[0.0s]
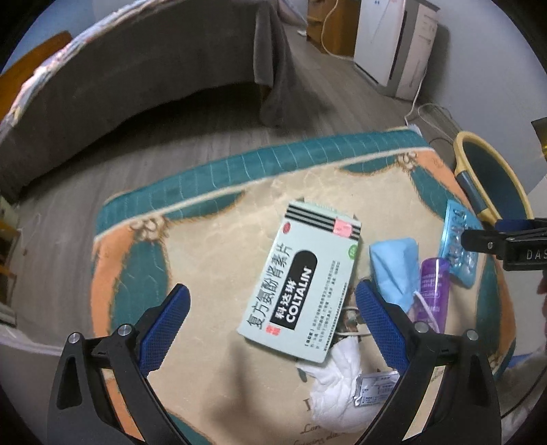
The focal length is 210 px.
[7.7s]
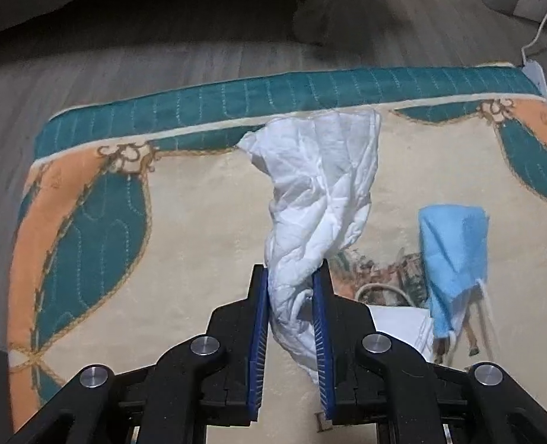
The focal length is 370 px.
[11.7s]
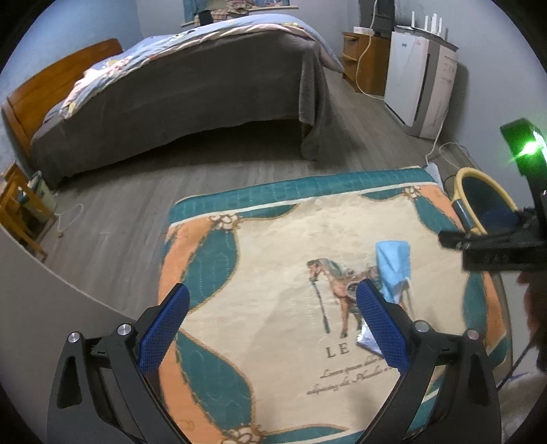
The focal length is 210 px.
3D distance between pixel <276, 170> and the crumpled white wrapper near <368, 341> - 63.7 cm
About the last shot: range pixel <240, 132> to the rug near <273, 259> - 82.9 cm
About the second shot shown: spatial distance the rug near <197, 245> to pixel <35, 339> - 13.7 cm
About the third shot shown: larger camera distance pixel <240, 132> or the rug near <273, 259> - pixel <240, 132>
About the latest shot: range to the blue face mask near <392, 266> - 22.2 cm
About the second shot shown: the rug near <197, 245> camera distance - 24.0 cm
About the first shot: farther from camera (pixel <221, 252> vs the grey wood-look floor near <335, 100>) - the grey wood-look floor near <335, 100>
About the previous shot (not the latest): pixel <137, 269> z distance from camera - 23.1 cm
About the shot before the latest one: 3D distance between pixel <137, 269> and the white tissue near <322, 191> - 15.9 cm
